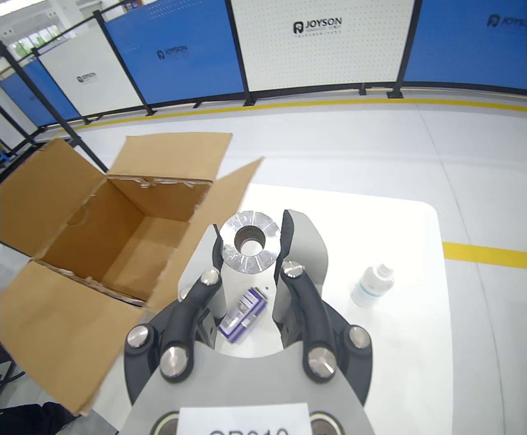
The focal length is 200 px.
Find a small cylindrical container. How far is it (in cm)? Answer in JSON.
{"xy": [243, 315], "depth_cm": 33.0}
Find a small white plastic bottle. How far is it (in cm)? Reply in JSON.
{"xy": [372, 286], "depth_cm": 28.1}
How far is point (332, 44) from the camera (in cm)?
172.6
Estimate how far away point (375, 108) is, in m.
1.800
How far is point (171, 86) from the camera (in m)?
2.376
